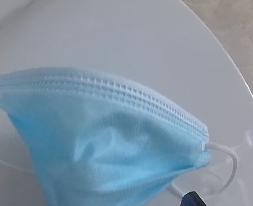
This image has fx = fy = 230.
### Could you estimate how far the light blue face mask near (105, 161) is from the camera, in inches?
3.2 in

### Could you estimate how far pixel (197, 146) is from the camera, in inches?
4.6 in

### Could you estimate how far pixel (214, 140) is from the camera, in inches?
6.7 in

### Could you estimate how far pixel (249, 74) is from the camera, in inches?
44.4 in

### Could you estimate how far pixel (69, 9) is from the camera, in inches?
8.9 in

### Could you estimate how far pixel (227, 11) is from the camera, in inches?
52.3 in

